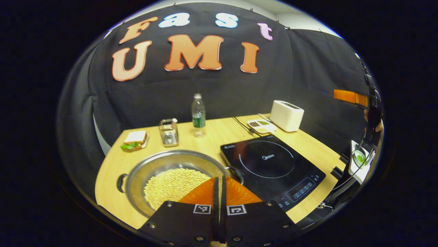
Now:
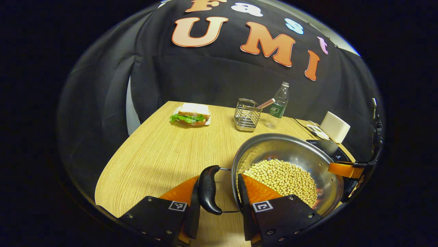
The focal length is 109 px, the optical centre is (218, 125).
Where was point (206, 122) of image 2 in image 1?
[142, 146]
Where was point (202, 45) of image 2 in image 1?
[134, 76]
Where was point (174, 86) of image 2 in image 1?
[127, 116]
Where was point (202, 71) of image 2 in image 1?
[142, 98]
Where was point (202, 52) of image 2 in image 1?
[137, 82]
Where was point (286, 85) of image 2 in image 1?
[198, 97]
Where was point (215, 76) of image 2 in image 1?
[152, 100]
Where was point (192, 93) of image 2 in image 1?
[141, 118]
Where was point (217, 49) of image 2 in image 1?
[148, 76]
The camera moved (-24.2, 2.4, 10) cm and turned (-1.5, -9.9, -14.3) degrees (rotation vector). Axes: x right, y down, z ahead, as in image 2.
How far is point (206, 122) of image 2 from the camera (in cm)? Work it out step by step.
In image 1: (142, 146)
Lens distortion: too large to triangulate
Estimated depth ≈ 34.9 cm
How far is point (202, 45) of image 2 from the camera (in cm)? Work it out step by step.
In image 1: (134, 76)
Lens distortion: too large to triangulate
Estimated depth ≈ 43.6 cm
